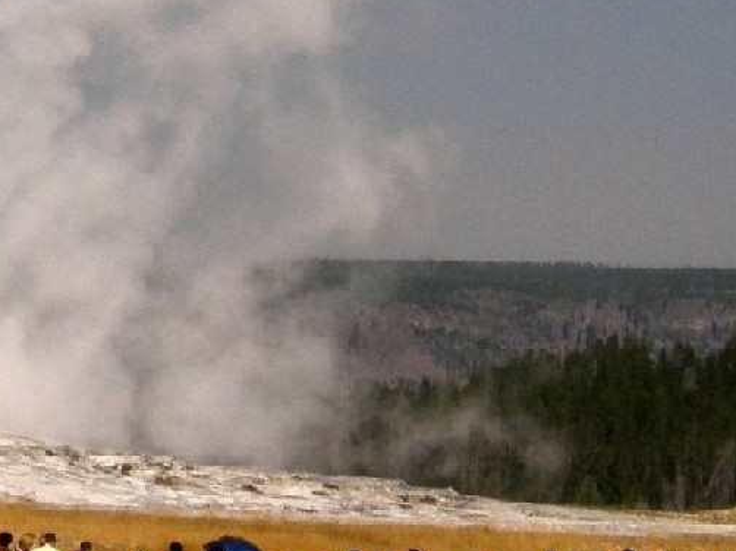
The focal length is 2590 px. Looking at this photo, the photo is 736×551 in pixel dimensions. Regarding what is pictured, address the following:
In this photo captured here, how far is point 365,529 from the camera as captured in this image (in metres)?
61.0

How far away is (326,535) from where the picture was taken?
57377mm

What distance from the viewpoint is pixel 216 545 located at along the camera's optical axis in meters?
32.9

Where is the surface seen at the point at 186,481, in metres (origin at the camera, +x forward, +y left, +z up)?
(73.89, 5.15, -5.85)

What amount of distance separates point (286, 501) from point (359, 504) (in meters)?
2.58

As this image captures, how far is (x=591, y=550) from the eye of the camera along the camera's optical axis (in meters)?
58.1

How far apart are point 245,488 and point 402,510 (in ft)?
15.3

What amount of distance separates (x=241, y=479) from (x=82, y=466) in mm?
6816

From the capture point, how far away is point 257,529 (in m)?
57.8

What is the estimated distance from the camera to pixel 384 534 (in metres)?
60.0

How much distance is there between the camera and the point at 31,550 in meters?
28.2

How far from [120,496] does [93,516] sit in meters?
9.65

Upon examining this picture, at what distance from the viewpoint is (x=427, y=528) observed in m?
63.2

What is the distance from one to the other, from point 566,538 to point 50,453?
671 inches

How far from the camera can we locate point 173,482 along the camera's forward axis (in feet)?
240

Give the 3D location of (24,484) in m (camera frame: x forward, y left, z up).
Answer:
(66.47, 8.78, -5.34)

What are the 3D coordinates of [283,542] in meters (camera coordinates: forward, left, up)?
(52.78, 1.71, -5.43)

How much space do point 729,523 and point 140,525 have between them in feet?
96.1
